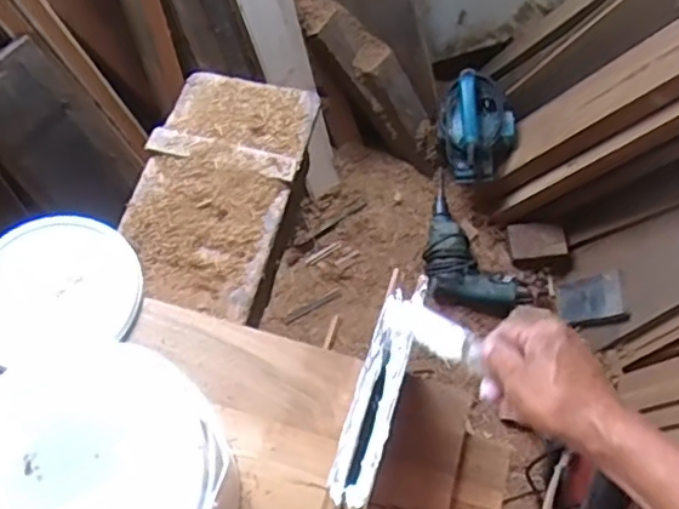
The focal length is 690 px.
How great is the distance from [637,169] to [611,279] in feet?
0.701

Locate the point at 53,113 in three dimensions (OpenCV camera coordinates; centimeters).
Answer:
(-43.2, -21.4, 105.0)

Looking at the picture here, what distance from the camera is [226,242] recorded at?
2.660ft

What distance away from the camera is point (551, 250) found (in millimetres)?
1395

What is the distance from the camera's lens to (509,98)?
1349mm

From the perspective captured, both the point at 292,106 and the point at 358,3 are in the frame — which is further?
the point at 358,3

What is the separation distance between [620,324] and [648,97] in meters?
0.431

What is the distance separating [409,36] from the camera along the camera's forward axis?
134.8cm

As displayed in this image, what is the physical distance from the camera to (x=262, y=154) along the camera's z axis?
0.862 m

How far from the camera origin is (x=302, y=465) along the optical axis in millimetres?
649

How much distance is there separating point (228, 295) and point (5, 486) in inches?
12.35

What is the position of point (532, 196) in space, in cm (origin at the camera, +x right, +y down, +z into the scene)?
(38.7, -11.5, 139.0)

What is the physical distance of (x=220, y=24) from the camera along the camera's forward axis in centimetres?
117.3

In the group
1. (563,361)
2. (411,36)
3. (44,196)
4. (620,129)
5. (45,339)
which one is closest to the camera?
(563,361)

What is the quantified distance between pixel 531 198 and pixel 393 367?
35.15 inches

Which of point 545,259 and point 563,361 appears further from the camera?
point 545,259

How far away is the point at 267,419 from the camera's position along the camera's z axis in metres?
0.671

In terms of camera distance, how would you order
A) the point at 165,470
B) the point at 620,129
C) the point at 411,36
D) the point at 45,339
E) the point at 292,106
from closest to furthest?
the point at 165,470 < the point at 45,339 < the point at 292,106 < the point at 620,129 < the point at 411,36

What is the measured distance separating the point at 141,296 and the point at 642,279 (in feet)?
3.168

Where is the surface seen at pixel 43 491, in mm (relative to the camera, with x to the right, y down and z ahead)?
(-232, 185, 543)

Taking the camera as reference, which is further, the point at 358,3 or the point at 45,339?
the point at 358,3

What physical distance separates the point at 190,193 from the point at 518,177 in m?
0.766

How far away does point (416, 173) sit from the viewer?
1.455 metres
